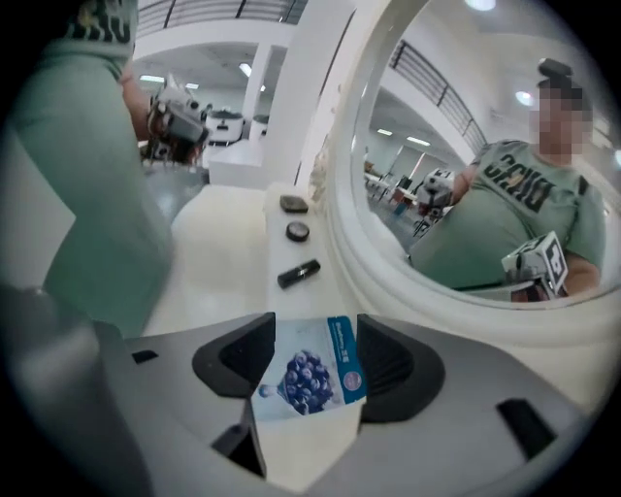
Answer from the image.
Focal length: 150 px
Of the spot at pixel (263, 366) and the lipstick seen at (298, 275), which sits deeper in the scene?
The lipstick seen at (298, 275).
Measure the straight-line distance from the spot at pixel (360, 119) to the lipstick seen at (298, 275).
About 338 mm.
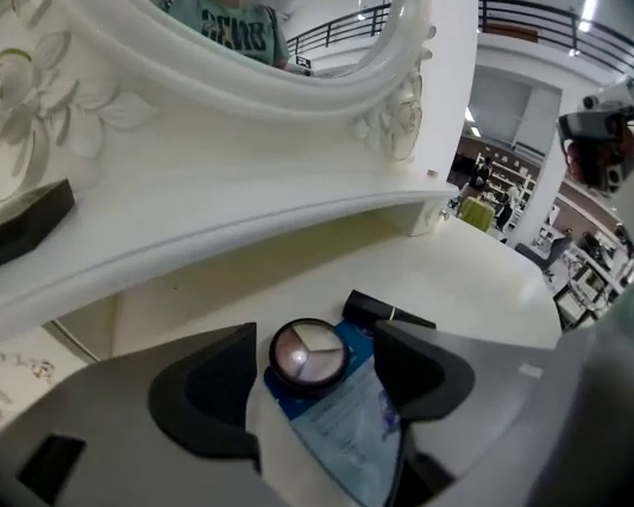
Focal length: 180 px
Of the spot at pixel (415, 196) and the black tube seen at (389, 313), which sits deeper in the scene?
The spot at pixel (415, 196).
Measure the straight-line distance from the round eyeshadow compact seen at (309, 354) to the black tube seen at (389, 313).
About 68 mm.
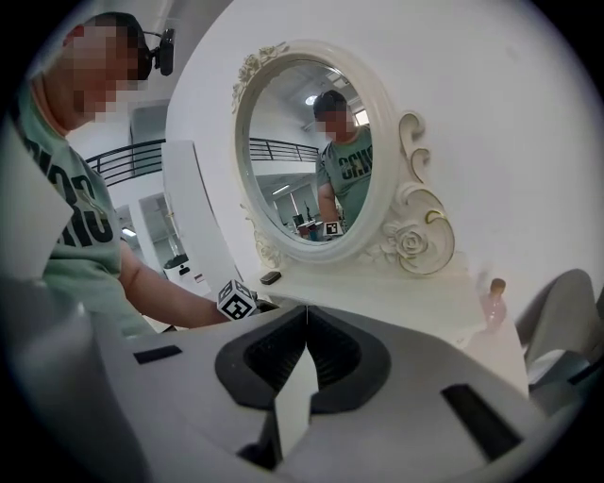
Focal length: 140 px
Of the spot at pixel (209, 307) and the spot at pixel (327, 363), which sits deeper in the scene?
The spot at pixel (209, 307).
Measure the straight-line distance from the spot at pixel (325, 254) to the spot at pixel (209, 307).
About 324 mm.
